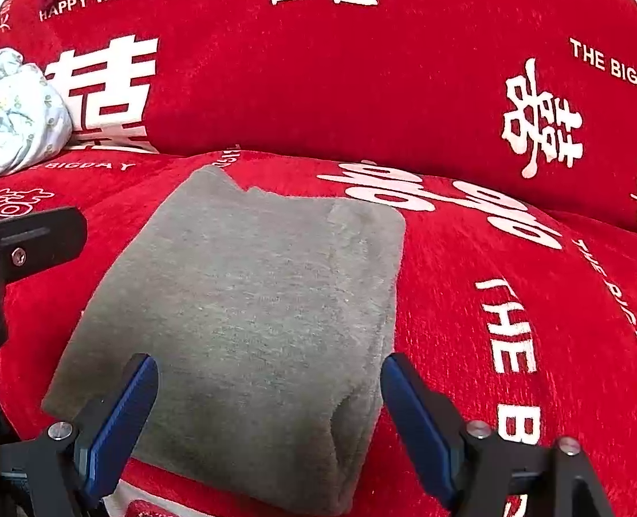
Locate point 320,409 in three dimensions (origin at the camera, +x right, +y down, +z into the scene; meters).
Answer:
(0.003, 0.074, 0.163)

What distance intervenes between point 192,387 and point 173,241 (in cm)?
11.6

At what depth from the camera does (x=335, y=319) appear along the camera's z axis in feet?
0.650

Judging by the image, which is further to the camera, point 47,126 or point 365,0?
point 47,126

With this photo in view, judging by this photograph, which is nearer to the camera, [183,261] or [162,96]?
[183,261]

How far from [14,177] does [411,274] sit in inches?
27.36

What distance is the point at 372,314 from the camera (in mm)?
210

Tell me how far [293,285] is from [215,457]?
0.111 meters

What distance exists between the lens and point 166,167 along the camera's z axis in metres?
0.592

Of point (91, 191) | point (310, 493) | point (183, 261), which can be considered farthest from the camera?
point (91, 191)

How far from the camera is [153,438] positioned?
16.3 centimetres

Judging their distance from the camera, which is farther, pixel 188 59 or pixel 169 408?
pixel 188 59

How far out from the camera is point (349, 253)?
252 mm

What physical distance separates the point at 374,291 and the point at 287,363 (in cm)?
7.7

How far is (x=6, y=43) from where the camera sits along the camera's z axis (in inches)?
22.51

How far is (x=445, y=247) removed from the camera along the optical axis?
35.2 cm

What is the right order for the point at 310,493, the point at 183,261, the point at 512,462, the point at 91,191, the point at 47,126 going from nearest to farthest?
the point at 512,462 < the point at 310,493 < the point at 183,261 < the point at 91,191 < the point at 47,126

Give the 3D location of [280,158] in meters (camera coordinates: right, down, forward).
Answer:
(-0.064, -0.175, 0.598)

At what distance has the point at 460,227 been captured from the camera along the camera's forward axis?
0.401 metres

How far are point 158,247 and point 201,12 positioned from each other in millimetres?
567

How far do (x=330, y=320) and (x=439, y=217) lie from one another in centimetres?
27.6

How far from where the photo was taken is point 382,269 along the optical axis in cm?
23.9

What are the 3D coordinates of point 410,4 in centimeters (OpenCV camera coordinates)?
(17.1, -42.1, 46.6)
